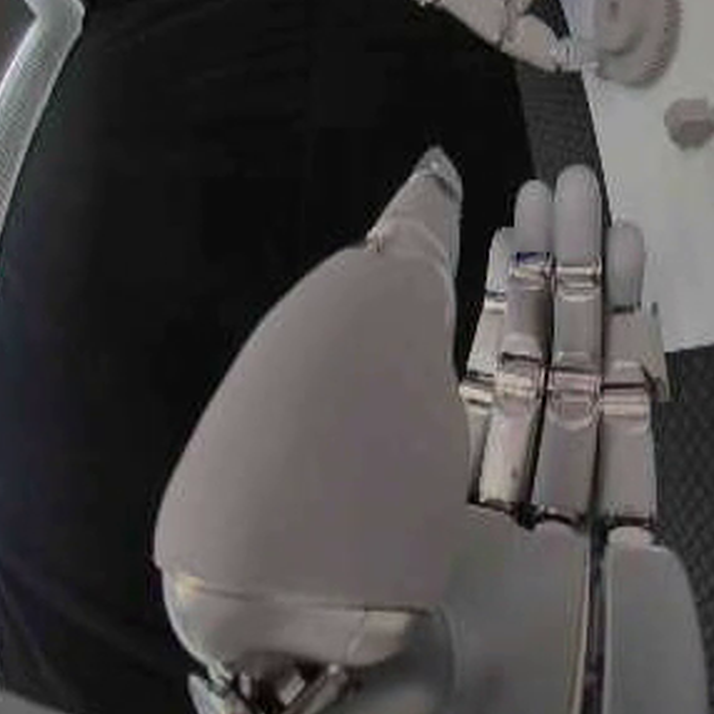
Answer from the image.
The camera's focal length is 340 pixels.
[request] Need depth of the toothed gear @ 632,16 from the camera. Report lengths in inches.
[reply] 3.7 in
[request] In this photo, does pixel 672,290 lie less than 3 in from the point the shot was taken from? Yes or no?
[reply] no
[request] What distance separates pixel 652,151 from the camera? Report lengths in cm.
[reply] 11.9 cm
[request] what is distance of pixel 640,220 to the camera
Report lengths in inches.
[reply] 5.6 in
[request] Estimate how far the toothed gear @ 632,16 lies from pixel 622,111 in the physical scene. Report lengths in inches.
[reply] 2.2 in
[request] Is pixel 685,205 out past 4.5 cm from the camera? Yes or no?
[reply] yes
